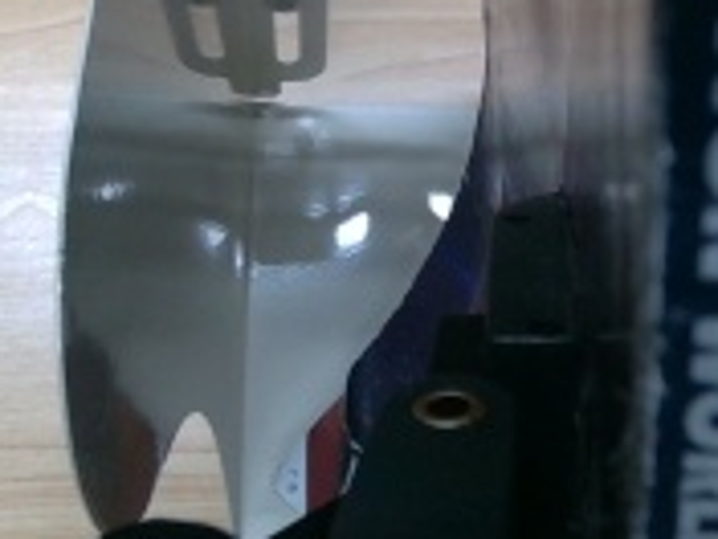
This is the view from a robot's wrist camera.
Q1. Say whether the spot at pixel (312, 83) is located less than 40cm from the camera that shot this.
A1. Yes

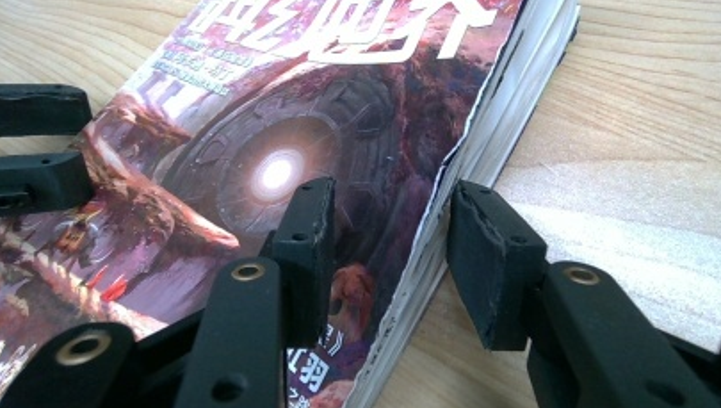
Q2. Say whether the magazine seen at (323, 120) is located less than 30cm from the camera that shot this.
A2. Yes

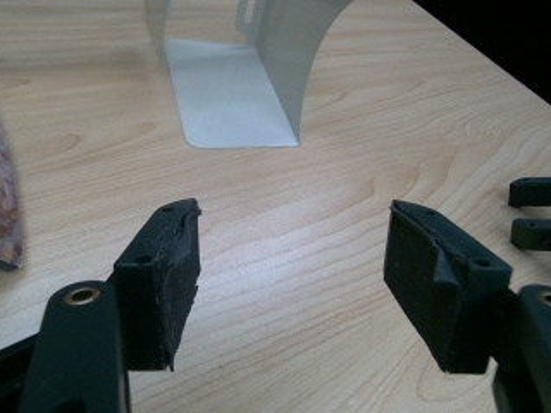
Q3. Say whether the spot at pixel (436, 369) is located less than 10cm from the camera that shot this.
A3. No

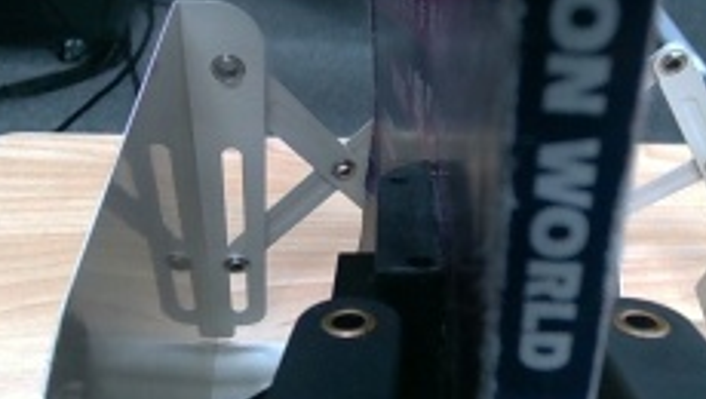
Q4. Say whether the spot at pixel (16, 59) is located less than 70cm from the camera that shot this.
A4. No

